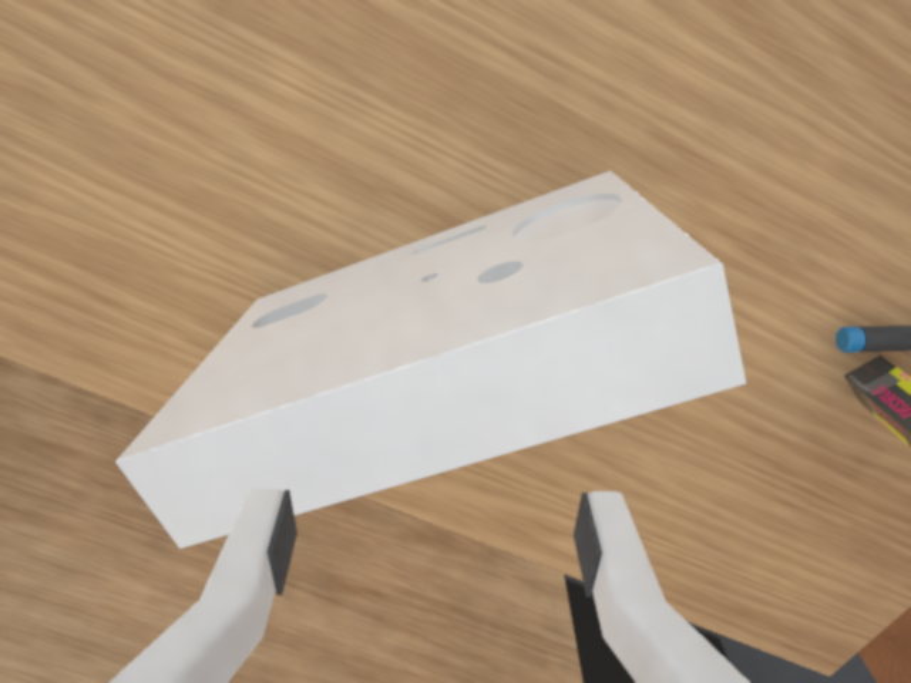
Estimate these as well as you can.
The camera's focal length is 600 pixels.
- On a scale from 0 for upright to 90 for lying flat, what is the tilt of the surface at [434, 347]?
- 0°
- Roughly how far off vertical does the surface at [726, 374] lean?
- 90°
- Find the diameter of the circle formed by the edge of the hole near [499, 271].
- 0.019 meters
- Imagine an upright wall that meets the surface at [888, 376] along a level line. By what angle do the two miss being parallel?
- 0°
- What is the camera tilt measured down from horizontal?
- 65°
